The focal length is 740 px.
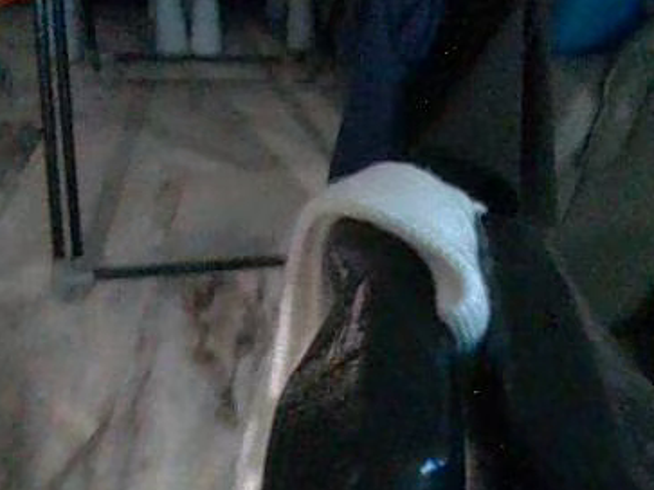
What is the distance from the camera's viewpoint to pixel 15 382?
3.173 ft

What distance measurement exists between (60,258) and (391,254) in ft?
3.403

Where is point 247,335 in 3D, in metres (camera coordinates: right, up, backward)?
(-0.108, -0.127, -1.063)

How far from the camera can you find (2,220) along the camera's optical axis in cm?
120.7

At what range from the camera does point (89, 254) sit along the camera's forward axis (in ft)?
3.842

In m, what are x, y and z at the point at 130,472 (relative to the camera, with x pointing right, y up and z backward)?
(-0.223, -0.261, -0.886)

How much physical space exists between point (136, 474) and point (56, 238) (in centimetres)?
34.2

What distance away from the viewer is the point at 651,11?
990mm

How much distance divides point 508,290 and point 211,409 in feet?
3.047

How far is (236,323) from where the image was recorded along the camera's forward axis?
42.50 inches

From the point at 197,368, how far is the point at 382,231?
964 millimetres

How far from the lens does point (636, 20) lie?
0.992 metres

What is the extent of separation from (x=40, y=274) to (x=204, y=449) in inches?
15.59

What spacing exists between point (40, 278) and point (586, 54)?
2.812ft

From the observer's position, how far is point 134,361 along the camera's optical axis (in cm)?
101.0

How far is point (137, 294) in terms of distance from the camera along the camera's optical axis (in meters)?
1.106

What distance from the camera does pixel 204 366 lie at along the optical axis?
1015mm

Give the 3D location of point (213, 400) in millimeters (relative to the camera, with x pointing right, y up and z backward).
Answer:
(-142, -198, -971)
